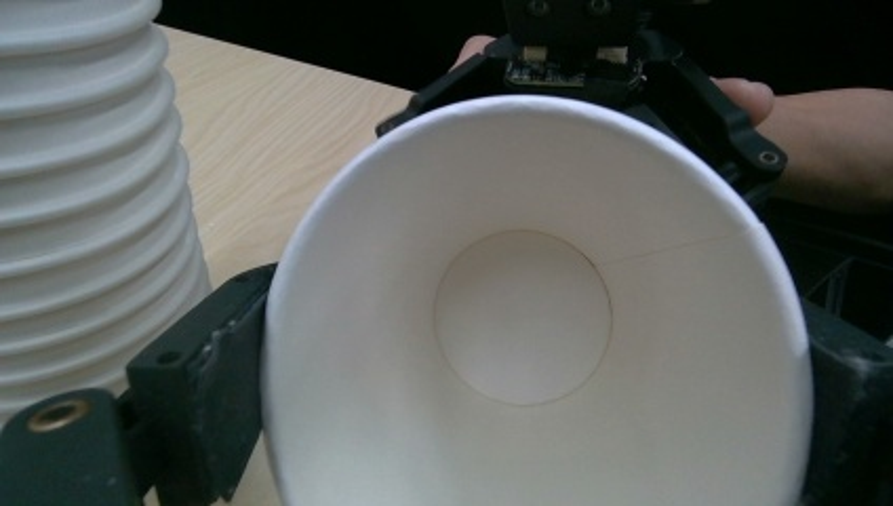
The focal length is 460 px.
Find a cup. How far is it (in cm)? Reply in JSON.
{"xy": [527, 317], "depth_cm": 9.6}
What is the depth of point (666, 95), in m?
0.156
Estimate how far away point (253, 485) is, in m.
0.179
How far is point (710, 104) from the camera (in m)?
0.140
